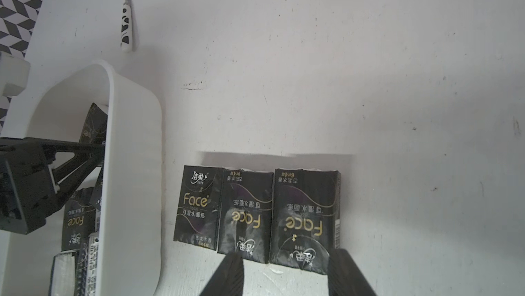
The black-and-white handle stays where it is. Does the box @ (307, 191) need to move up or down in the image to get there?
up
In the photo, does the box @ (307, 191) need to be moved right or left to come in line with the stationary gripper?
left
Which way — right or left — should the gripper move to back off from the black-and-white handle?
right
